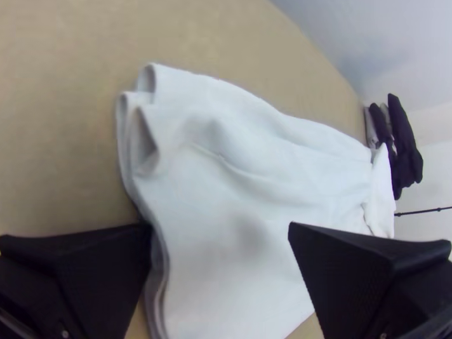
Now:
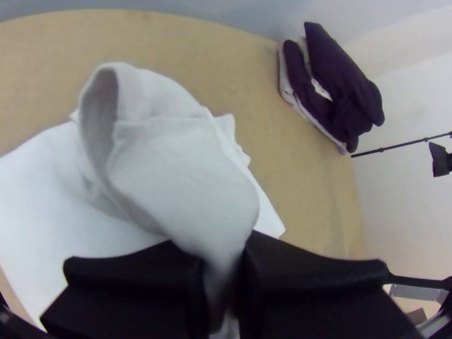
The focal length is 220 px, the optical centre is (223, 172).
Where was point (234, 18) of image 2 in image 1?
[333, 70]
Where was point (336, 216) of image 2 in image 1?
hidden
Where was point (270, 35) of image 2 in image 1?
[347, 92]
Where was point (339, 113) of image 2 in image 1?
[400, 165]
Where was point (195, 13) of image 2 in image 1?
[313, 53]
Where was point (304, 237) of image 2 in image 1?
hidden
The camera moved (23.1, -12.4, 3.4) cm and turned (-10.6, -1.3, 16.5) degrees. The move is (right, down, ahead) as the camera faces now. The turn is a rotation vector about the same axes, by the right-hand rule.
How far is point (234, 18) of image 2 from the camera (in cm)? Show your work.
Same point in image 1: (333, 70)
Lens distortion: too large to triangulate
Depth ≈ 50.3 cm
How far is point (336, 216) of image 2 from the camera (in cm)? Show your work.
Same point in image 1: hidden, so can't triangulate
Depth ≈ 51.2 cm
